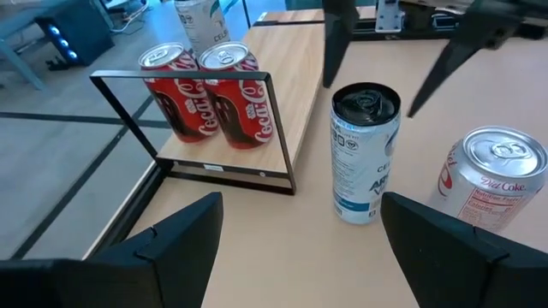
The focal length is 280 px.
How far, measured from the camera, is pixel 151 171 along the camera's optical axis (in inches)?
16.49

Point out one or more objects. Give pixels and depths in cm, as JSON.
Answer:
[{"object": "silver diet cola can", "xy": [488, 179], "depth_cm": 21.1}, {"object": "shelf", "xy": [294, 90], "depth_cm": 44.5}]

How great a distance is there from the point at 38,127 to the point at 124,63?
976 millimetres

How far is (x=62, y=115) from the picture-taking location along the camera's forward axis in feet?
7.379

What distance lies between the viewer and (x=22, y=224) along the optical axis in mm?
1514

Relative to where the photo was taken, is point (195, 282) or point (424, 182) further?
point (424, 182)

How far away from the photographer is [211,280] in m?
0.312

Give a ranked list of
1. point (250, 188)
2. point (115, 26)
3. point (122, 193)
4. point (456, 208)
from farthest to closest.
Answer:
point (115, 26), point (122, 193), point (250, 188), point (456, 208)

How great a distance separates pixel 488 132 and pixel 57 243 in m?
1.789

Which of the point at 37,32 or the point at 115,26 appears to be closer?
the point at 37,32

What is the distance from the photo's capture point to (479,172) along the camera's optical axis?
21.5 cm

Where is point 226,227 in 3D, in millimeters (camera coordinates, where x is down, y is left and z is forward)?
(90, 64, 355)

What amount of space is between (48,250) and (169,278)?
5.806 ft

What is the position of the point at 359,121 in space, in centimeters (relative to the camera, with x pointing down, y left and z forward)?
(-2.7, -6.4, 21.4)

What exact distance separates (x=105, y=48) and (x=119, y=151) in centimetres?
192.1

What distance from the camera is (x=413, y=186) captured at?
1.145 ft

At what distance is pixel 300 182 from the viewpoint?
38.2 cm

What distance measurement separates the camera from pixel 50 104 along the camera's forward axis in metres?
2.422
